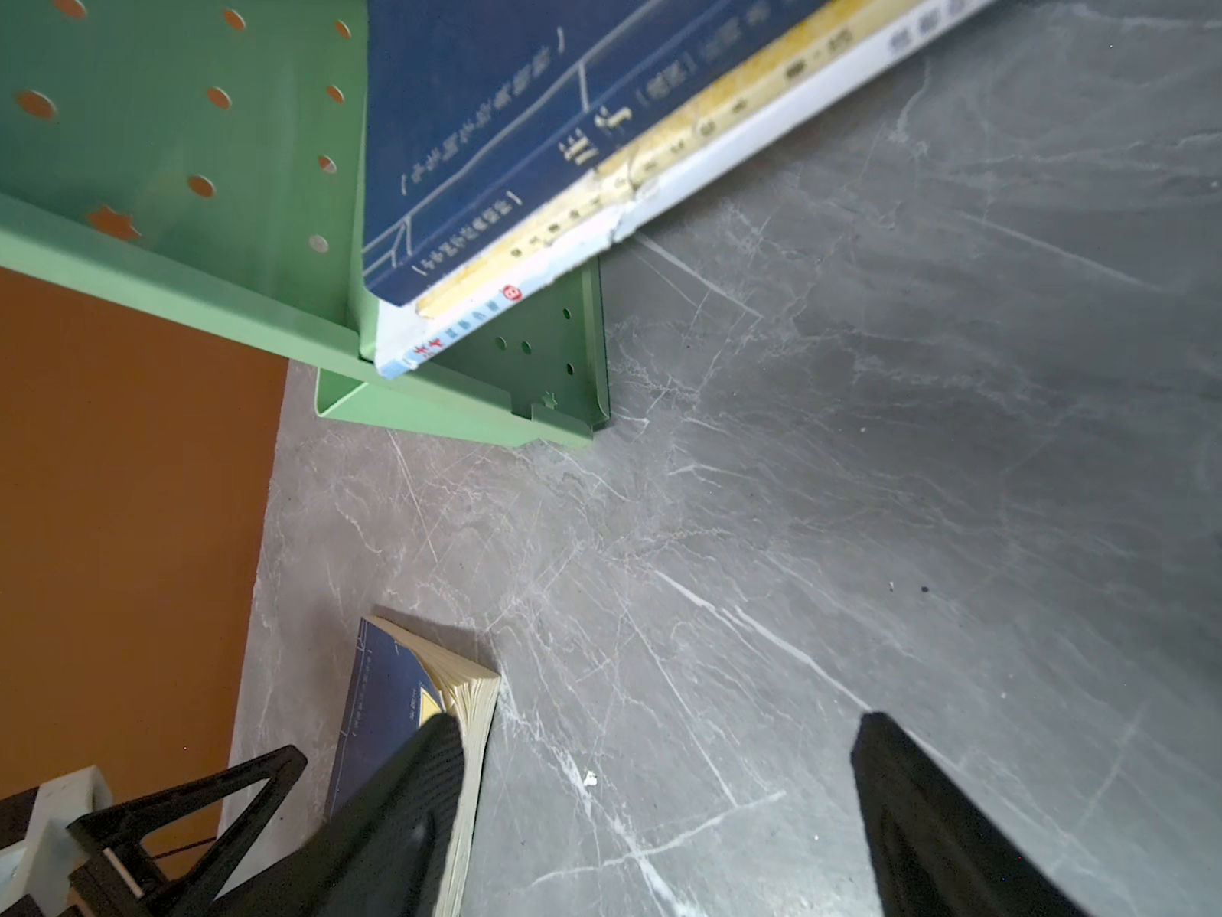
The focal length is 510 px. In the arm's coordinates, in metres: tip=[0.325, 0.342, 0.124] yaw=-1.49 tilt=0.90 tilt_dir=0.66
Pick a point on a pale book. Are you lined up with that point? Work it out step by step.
Pale book: at (733, 135)
Spot straight below the gripper: (838, 671)
Offset right in the image ≈ 0.030 m (measured in the arm's xy plane; from this camera angle, the point appears left of the landing spot)
Offset up in the image ≈ 0.091 m
Image right, in the arm's axes = (cos(yaw), sin(yaw)) = (cos(-1.49), sin(-1.49)) = (0.081, -0.997)
Image up, in the arm's axes = (-sin(yaw), cos(yaw)) = (0.997, 0.081)
Move = offset right × image right + offset up × image up = 0.030 × (0.081, -0.997) + 0.091 × (0.997, 0.081) = (0.093, -0.023) m
Goal = tip + move = (0.325, 0.342) + (0.093, -0.023) = (0.418, 0.319) m
Length of the move = √(0.093² + (-0.023)²) = 0.096 m
Lined up (within 0.02 m)? 0.096 ≥ 0.02, so no
